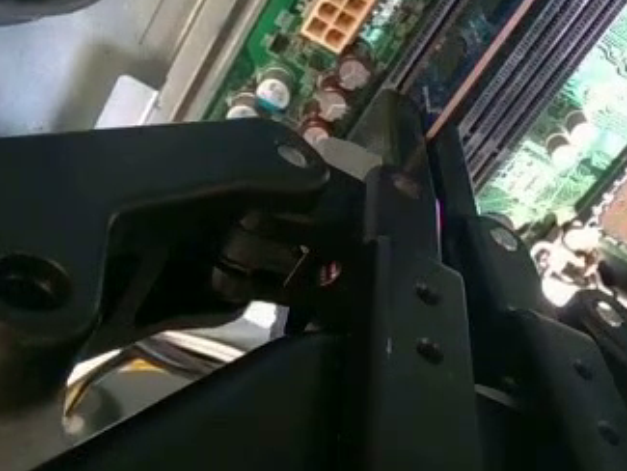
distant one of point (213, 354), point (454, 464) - Point (213, 354).
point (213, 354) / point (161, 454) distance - 16.8 centimetres.
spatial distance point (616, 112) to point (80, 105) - 13.6 centimetres.
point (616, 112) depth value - 17.9 centimetres.
